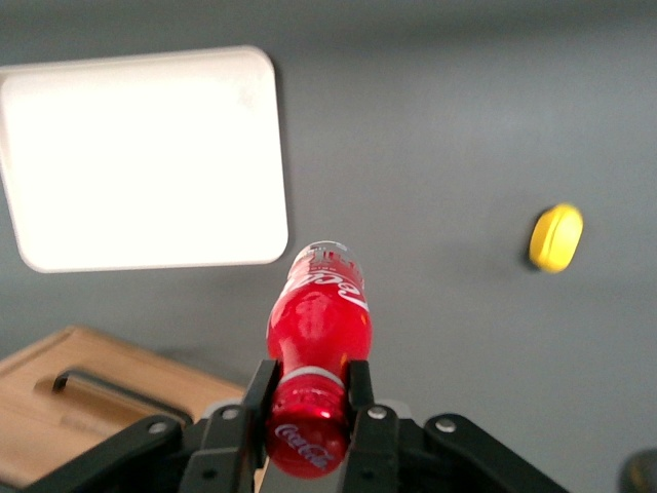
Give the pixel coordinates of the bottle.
320,313

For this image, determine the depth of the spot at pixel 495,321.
0.539 meters

